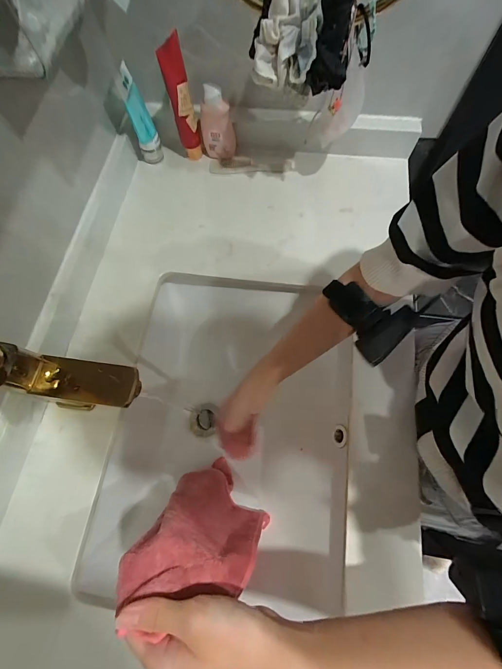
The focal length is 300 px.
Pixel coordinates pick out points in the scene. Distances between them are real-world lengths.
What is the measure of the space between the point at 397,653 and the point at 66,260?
1.762 ft

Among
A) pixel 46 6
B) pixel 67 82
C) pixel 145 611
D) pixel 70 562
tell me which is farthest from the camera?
pixel 67 82

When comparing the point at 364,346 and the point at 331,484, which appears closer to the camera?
the point at 364,346

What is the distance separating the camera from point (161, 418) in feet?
1.68

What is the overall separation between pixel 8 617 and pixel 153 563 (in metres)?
0.24

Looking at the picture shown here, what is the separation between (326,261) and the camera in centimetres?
46.4

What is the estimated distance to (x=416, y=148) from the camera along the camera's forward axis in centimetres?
53.0

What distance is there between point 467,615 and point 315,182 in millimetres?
568

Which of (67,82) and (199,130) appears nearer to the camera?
(67,82)

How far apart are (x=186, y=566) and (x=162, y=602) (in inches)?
1.31

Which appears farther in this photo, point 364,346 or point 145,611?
point 364,346

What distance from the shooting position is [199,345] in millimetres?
584

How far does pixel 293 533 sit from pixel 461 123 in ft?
2.27

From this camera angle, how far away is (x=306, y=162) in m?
0.54

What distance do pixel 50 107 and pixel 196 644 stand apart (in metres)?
0.55

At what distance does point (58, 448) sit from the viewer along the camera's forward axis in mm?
403

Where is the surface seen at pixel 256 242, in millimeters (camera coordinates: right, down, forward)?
(9, -149, 486)

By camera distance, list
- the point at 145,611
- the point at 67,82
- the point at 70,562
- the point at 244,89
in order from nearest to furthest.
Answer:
1. the point at 145,611
2. the point at 70,562
3. the point at 67,82
4. the point at 244,89

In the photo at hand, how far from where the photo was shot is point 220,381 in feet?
1.98

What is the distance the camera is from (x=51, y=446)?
0.40m

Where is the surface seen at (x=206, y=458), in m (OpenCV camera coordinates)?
(-0.079, 0.221, 0.535)

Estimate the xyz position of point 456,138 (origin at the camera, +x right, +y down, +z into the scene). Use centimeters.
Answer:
(35.1, -33.5, 51.0)

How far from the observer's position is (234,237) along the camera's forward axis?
0.49 metres
